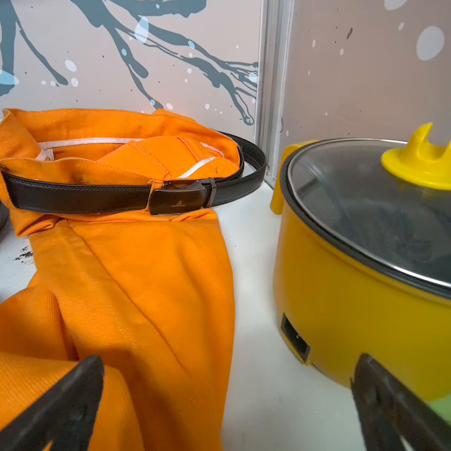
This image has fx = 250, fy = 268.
- After spinning the image a half circle, would the yellow pot at x=353, y=307 lie left or right of centre?
= left
- Which half of the frame is the worse place to drop a tool that must not touch the part of the orange trousers at x=128, y=293, left or right?
= left
